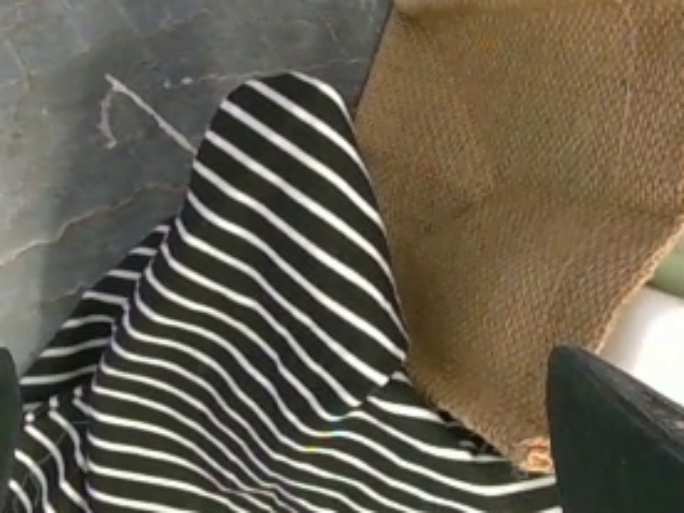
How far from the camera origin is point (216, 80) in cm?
34.4

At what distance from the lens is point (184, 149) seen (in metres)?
0.34

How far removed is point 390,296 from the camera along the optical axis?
26.6 centimetres

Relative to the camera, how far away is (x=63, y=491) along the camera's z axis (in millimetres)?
324

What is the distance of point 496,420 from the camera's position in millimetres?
247

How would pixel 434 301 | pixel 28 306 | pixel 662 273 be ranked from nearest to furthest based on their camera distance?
pixel 662 273 < pixel 434 301 < pixel 28 306

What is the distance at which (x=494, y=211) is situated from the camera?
30.9 cm

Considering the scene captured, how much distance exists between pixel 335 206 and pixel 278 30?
0.12 metres

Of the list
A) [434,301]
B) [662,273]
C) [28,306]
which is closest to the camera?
[662,273]

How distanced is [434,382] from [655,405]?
16.3 centimetres

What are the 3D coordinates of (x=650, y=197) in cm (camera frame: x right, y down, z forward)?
(7.7, -1.5, 24.7)

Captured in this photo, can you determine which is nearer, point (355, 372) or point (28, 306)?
point (355, 372)

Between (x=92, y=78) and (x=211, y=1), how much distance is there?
0.05 metres

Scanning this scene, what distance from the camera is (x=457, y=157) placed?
1.080ft

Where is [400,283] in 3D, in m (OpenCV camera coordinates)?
(0.020, 0.009, 0.335)

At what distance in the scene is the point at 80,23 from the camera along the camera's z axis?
0.32 metres

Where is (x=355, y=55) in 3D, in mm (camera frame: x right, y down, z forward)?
(5, -75, 360)

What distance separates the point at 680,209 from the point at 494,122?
91mm

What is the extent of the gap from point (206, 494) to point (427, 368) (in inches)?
3.46

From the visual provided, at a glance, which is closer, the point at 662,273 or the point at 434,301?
the point at 662,273

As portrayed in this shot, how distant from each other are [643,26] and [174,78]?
164 millimetres

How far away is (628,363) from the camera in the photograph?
23.4 cm

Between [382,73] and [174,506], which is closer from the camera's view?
[174,506]
